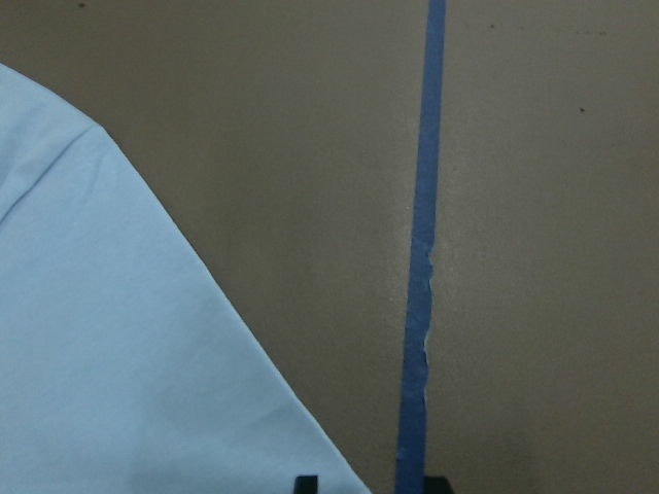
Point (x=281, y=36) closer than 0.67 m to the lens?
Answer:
Yes
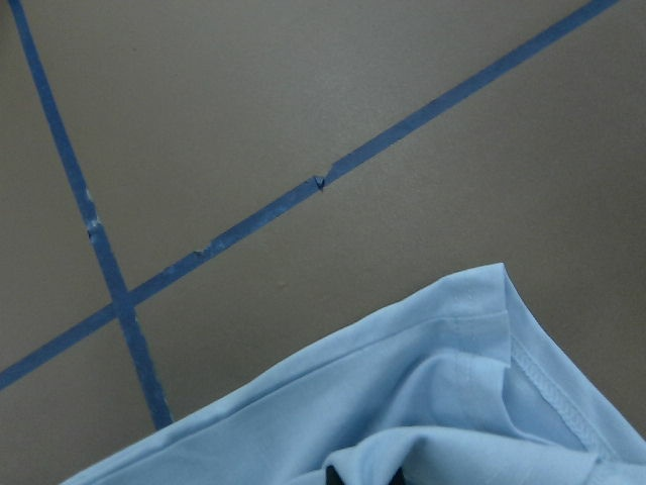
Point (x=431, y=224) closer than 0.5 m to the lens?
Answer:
Yes
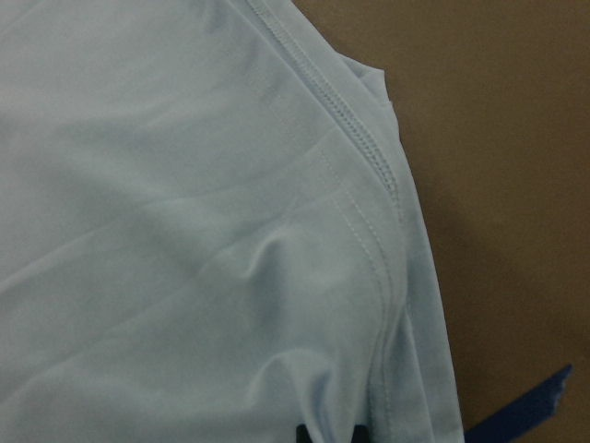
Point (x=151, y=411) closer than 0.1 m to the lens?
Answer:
No
